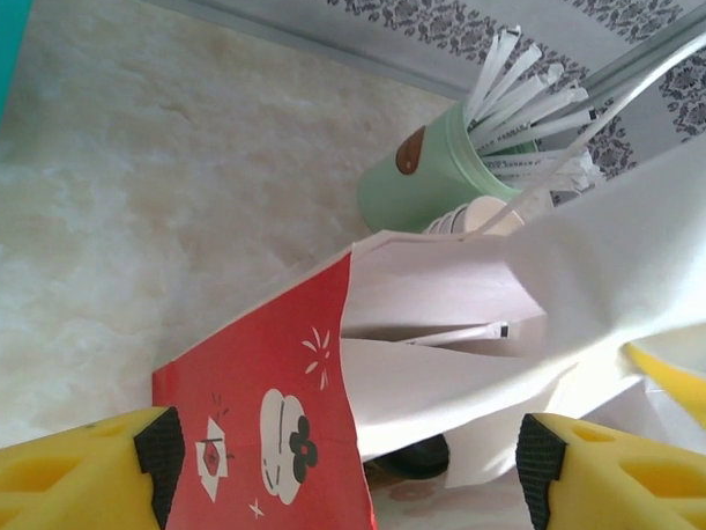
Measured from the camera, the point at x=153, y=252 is 361mm away.
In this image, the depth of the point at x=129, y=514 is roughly 74mm.
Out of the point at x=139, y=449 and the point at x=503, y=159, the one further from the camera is the point at x=503, y=159.
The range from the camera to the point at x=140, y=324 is 340mm.
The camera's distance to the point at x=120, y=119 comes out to 378mm.
